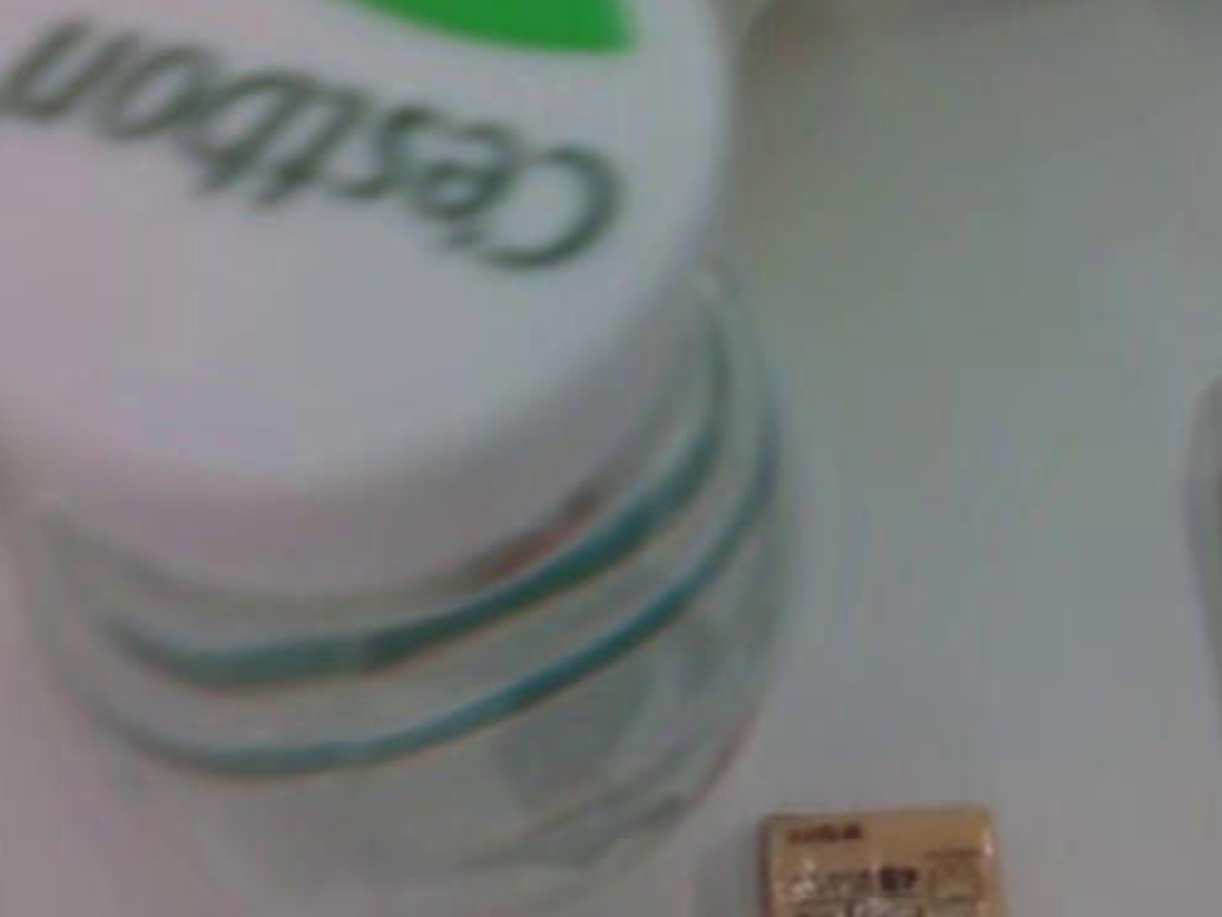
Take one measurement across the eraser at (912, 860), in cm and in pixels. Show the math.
Physical size ≈ 3.3 cm
Edges: (761, 860), (998, 860)
Apparent size = 998 − 761 = 237 px
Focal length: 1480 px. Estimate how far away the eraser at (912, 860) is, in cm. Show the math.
Distance from the camera = focal length × physical size ÷ apparent size = 1480 × 3.3 ÷ 237 = 20.6 cm
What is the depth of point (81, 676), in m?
0.214
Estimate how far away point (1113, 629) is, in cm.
23.2
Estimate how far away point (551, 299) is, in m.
0.054
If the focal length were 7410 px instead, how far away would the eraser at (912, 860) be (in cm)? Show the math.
Distance from the camera = focal length × physical size ÷ apparent size = 7410 × 3.3 ÷ 237 = 103.2 cm
